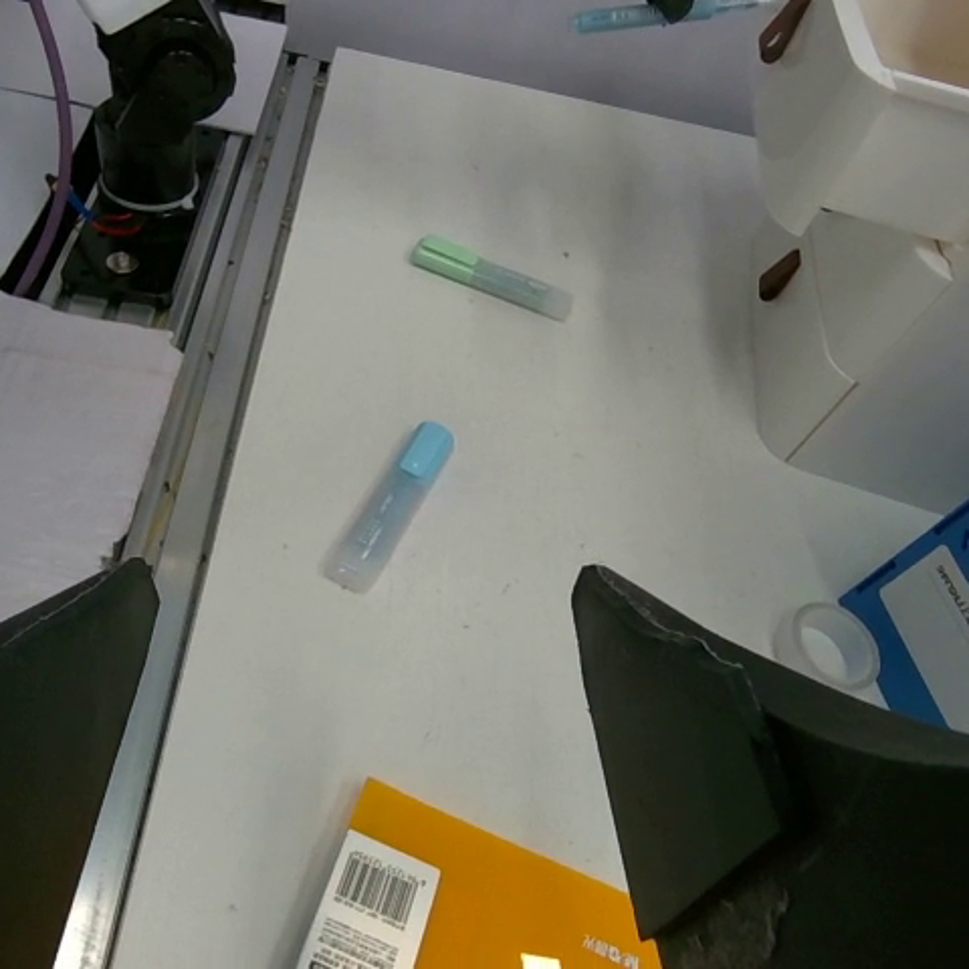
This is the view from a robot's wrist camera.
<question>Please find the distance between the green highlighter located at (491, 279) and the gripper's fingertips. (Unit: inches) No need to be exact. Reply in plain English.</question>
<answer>The gap from the gripper tips to the green highlighter located at (491, 279) is around 18in.</answer>
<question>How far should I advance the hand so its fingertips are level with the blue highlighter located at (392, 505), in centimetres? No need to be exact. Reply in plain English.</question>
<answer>Along where the gripper points, the separation between its tips and the blue highlighter located at (392, 505) is 18cm.</answer>
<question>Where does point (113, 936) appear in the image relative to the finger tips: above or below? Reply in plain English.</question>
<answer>In the image, point (113, 936) is below the finger tips.</answer>
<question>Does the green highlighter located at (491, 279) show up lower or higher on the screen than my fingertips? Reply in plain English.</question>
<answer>The green highlighter located at (491, 279) is higher in the frame.</answer>
